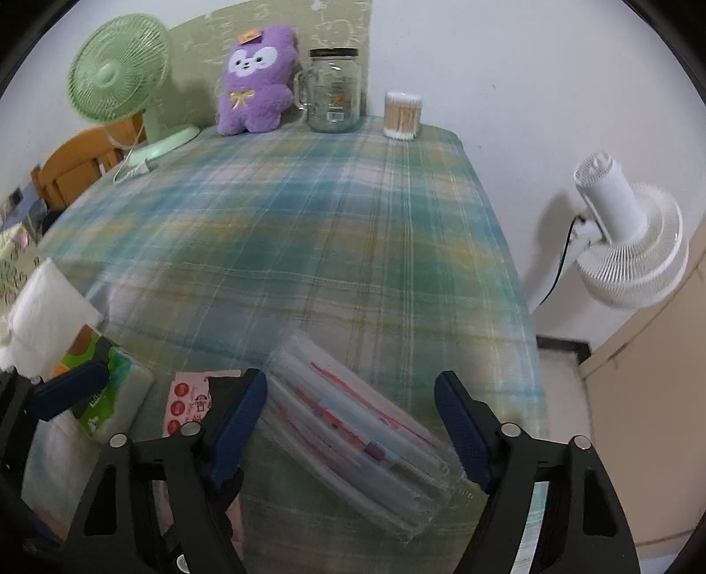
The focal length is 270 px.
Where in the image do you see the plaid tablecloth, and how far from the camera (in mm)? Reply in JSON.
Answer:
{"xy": [308, 247], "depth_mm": 186}

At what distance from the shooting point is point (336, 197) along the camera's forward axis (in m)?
0.23

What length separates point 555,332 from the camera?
2.690 ft

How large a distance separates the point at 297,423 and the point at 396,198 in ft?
0.66

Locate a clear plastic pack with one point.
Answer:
[356, 438]

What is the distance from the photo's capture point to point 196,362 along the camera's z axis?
0.426 ft

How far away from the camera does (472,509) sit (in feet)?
0.29

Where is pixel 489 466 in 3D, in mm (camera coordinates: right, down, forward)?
(36, 42, 55)

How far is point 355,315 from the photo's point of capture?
0.15m

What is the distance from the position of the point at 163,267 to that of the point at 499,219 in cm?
62.6

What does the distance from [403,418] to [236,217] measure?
199 millimetres

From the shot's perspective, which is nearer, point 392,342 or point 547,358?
point 392,342

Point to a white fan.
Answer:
[626, 247]

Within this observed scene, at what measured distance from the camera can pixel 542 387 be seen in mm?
123

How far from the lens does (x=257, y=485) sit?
0.311 ft

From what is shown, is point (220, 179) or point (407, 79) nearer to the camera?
point (220, 179)

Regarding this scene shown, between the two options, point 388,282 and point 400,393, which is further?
point 388,282

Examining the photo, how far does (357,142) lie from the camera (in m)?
0.33

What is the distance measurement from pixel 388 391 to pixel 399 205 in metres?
0.16

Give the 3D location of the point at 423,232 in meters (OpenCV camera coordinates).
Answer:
(0.056, -0.055, 0.201)
